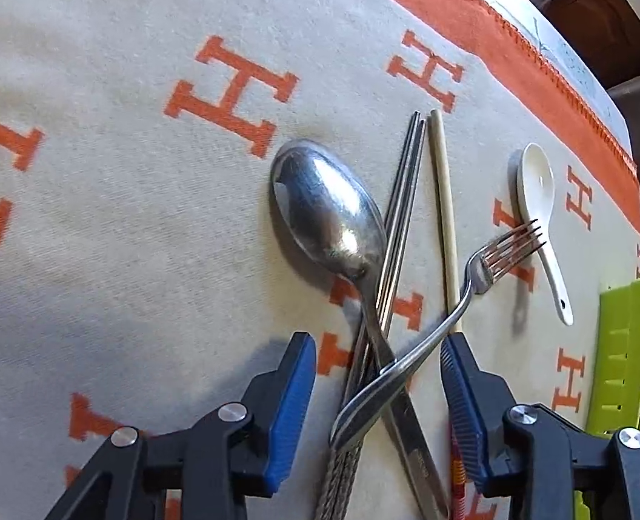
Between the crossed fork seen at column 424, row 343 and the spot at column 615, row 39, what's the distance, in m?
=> 0.974 metres
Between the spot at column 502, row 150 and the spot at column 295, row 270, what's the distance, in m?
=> 0.158 metres
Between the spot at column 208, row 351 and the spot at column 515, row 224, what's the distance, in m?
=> 0.185 metres
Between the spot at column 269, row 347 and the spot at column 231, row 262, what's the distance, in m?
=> 0.033 metres
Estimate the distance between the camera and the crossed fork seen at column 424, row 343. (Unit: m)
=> 0.156 metres
